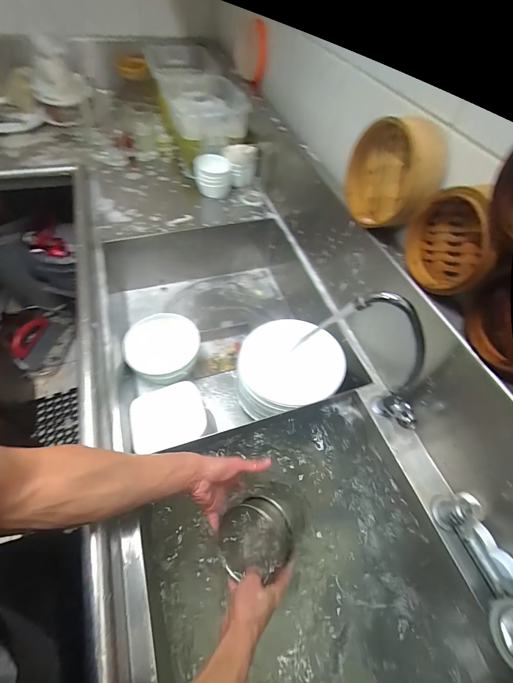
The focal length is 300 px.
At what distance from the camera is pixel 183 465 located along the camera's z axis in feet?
1.517

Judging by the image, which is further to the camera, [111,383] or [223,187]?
[223,187]

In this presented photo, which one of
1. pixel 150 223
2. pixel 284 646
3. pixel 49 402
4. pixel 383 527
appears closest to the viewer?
pixel 284 646

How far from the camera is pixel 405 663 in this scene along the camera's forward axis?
43.5 cm

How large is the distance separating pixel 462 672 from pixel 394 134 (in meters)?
0.852

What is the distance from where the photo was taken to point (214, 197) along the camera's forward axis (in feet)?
3.213

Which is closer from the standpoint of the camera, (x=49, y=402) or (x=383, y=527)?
(x=383, y=527)

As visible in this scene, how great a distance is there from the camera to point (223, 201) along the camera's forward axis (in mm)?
957

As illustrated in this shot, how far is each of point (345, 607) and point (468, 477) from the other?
28.7 centimetres

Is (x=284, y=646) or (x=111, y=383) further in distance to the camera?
(x=111, y=383)

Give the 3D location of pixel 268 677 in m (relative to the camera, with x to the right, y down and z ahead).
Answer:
(0.016, 0.465, 0.416)

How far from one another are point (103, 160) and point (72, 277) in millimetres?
458

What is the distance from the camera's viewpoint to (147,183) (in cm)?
104.5

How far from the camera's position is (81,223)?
33.84 inches

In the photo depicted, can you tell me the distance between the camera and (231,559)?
49.0cm

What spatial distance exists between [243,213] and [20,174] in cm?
68.1

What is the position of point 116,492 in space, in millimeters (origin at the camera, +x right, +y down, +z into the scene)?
(-172, 185, 369)

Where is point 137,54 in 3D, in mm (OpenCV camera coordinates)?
(-473, -1142, 1195)

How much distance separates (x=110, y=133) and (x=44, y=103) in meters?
0.429

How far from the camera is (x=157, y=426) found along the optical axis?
2.137 ft

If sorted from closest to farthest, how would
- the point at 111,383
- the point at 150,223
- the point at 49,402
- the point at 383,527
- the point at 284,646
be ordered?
the point at 284,646, the point at 383,527, the point at 111,383, the point at 150,223, the point at 49,402

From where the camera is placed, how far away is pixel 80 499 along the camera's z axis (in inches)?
13.27

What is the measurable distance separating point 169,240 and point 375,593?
3.066ft
